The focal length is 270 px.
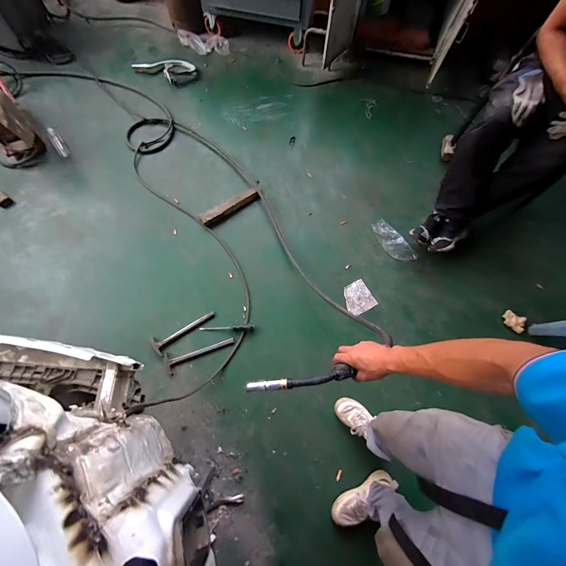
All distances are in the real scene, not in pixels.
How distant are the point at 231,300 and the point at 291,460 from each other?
2.489 feet

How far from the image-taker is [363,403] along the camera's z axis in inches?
49.85

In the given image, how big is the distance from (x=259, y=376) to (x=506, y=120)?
1675 mm

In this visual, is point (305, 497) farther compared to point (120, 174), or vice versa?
point (120, 174)

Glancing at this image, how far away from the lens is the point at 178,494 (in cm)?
56.3

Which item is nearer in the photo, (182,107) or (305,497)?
(305,497)

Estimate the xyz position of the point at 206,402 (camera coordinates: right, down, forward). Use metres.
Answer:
(-0.344, 0.537, 1.222)

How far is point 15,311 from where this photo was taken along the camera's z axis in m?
1.31

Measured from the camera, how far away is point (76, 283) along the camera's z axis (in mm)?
1392

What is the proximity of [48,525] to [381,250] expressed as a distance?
1.53 meters

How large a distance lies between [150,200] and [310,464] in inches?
61.88

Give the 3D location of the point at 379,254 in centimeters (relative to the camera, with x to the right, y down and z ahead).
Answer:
(53.5, -15.7, 151.2)

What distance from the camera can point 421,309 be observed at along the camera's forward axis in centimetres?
135.6

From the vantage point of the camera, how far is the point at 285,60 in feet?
7.05

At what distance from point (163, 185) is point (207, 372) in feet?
3.58

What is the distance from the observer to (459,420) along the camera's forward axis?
0.59m

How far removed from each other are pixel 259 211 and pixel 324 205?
1.258 feet

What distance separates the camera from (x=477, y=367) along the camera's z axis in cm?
40.4

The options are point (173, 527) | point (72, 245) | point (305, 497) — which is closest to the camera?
point (173, 527)

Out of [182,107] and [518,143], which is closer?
[518,143]

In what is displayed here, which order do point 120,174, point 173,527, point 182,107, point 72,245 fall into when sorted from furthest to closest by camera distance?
point 182,107 → point 120,174 → point 72,245 → point 173,527

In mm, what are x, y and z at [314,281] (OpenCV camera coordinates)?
(153, -10, 1325)

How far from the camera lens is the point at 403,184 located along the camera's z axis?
1.72m
